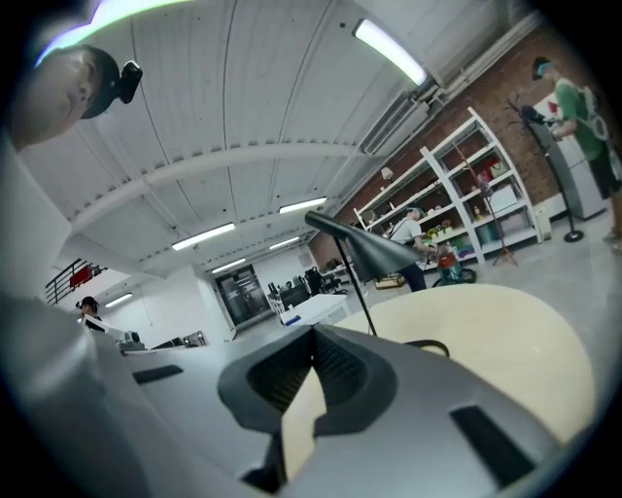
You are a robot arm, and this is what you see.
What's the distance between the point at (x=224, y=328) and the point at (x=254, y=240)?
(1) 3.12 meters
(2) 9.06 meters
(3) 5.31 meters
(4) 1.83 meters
(1)
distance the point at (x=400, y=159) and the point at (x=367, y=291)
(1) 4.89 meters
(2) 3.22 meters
(2)
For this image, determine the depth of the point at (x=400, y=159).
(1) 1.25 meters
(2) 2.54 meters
(2)
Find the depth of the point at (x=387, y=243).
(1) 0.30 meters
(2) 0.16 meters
(1)
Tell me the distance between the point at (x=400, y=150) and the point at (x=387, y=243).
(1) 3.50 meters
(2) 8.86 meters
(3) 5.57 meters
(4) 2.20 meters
(1)
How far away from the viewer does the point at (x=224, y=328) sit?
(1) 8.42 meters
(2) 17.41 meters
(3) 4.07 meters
(3)
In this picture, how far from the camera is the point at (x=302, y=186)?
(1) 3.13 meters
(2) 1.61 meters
(1)
